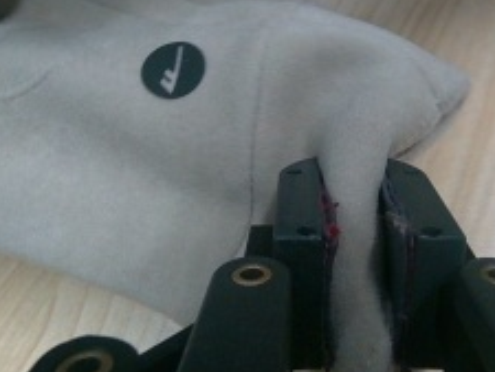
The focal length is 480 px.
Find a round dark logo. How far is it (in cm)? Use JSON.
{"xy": [174, 62], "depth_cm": 13.8}
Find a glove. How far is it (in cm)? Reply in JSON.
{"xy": [82, 133], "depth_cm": 13.5}
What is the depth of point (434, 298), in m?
0.08
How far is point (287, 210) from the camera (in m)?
0.09
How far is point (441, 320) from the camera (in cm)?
7.8
